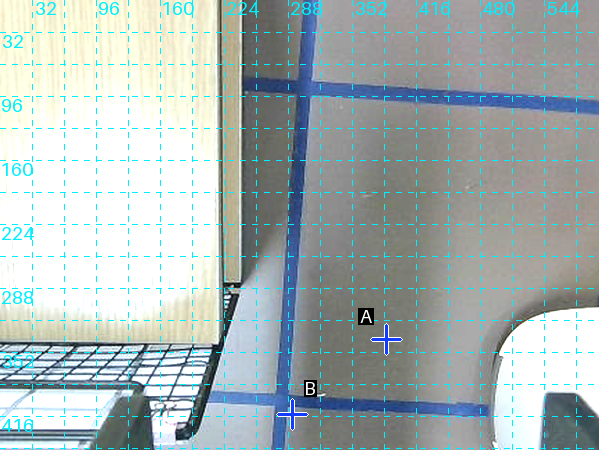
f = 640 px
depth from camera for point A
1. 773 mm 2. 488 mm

2

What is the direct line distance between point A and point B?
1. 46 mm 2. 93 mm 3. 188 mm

2

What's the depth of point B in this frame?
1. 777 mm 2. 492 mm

2

